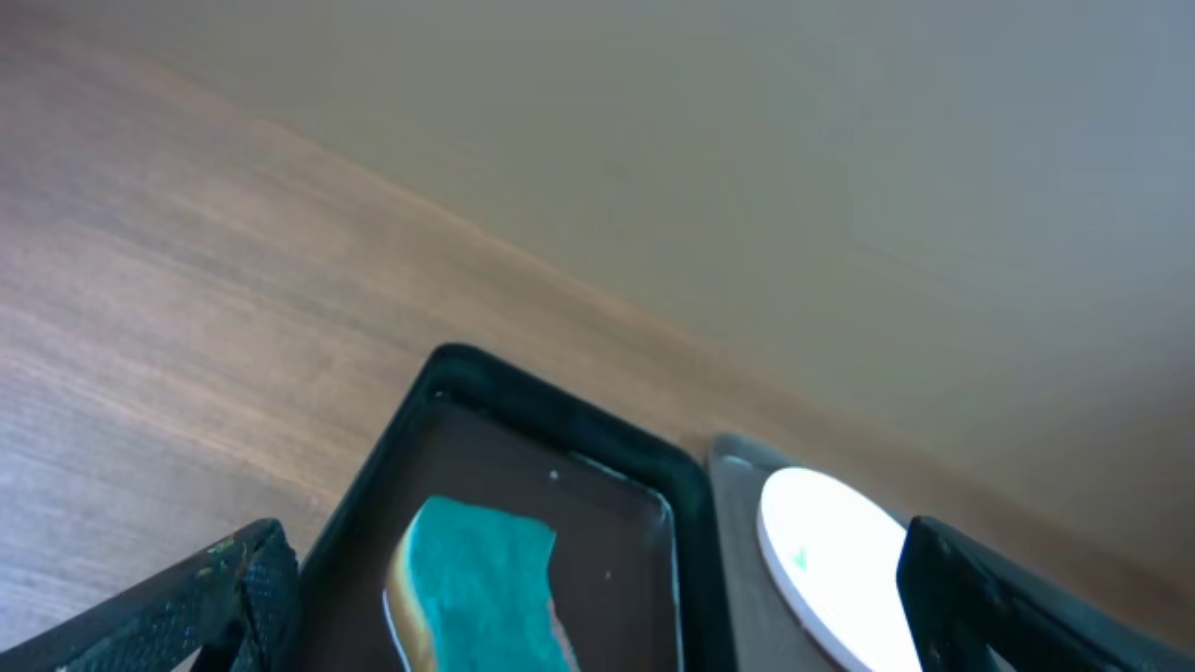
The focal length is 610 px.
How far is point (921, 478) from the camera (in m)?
0.665
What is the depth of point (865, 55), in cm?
51.6
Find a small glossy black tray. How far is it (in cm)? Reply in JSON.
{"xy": [495, 441], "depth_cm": 36.1}
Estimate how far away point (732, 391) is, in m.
0.596
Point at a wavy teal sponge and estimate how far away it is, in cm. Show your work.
Location: (467, 600)
Edges: (387, 584), (548, 584)
Apparent size = 548 - 387 = 161 px
Actual size ~ 5.1 cm
Distance = focal length * actual size / apparent size = 610 * 5.1 / 161 = 19.3 cm
